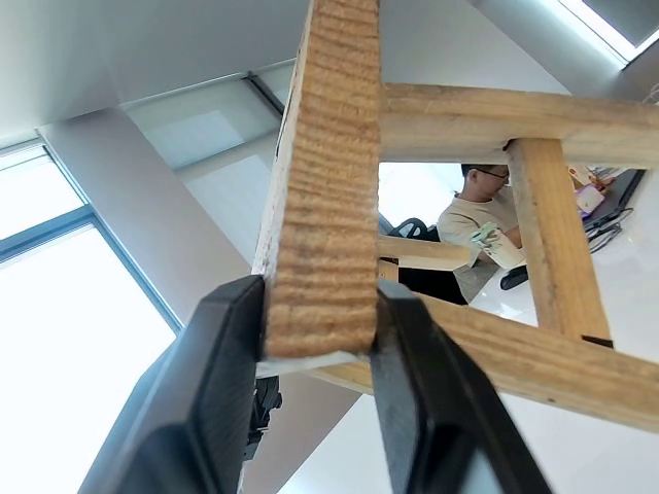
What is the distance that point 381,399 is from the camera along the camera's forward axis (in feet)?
0.241

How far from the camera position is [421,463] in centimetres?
5.7

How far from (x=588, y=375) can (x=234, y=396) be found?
0.126 metres

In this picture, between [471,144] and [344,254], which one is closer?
[344,254]

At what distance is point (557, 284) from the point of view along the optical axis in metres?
0.132

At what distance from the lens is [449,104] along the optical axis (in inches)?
5.72

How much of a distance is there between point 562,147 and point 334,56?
0.126 m

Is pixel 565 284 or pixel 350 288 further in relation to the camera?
pixel 565 284

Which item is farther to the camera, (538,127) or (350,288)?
(538,127)

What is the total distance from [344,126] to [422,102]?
0.061 m

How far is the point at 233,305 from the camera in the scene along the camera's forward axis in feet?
0.241

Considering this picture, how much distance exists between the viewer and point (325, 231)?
0.090 meters

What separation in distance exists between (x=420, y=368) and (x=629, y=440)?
0.354 m

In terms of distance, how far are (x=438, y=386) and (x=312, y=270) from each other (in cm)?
4.2

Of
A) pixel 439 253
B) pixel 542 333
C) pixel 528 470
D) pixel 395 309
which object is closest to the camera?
pixel 528 470

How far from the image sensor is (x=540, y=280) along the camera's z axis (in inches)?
5.42

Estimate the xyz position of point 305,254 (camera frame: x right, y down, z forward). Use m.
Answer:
(-0.005, -0.003, 0.086)

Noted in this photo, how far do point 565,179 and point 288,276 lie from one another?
0.148m

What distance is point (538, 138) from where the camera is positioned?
15.6 centimetres

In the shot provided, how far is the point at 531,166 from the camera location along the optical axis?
150mm

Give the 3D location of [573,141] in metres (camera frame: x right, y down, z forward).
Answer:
(0.126, -0.063, 0.158)

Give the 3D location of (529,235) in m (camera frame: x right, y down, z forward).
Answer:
(0.095, -0.014, 0.145)

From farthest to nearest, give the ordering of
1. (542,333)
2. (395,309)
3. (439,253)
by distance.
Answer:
(439,253) > (542,333) > (395,309)
